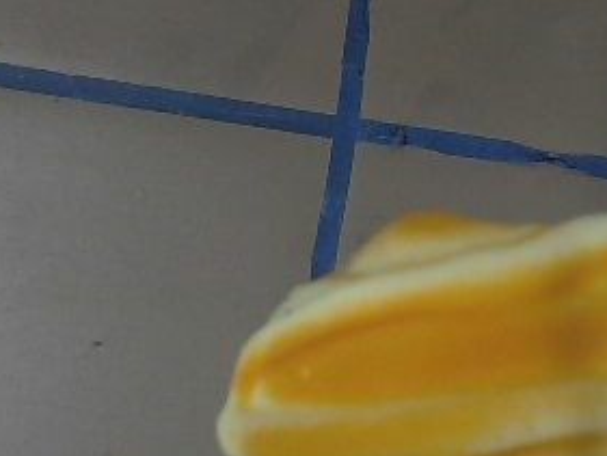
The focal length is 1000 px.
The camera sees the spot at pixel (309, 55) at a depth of 43 cm.
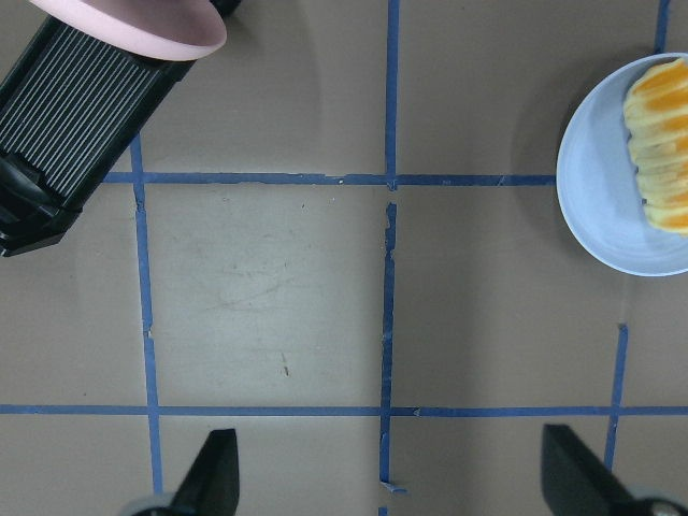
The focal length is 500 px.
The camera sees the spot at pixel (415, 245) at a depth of 49 cm.
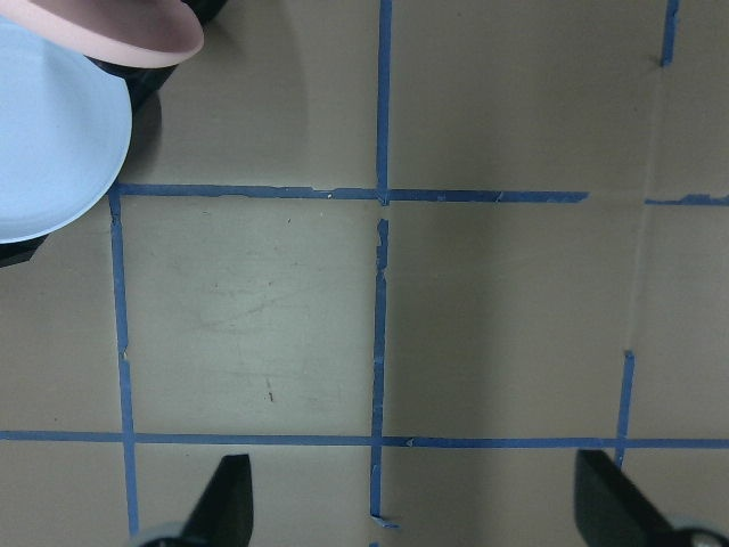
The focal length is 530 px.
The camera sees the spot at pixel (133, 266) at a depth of 49 cm.
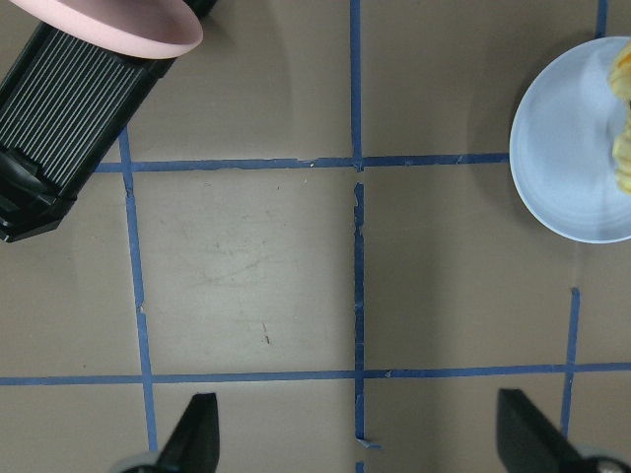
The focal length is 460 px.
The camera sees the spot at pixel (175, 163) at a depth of 47 cm.
